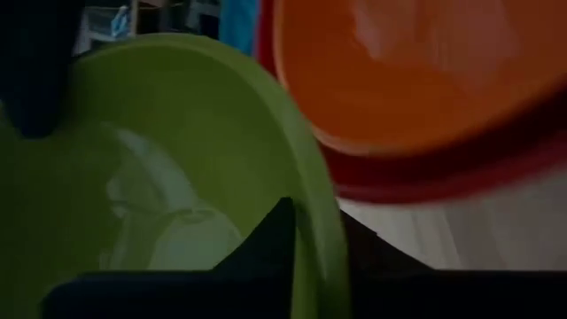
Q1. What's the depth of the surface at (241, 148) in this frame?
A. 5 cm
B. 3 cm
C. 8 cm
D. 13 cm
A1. D. 13 cm

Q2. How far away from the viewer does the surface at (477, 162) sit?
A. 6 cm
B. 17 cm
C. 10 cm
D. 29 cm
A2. C. 10 cm

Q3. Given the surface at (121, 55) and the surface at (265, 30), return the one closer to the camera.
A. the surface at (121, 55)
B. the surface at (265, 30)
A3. A. the surface at (121, 55)

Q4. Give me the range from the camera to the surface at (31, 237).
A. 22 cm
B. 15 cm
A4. B. 15 cm

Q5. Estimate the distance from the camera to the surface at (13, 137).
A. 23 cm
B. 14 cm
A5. B. 14 cm

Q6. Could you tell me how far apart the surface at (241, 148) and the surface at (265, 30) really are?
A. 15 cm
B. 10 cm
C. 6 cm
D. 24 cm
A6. A. 15 cm

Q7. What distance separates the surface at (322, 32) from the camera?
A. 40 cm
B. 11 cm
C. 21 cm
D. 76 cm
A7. C. 21 cm

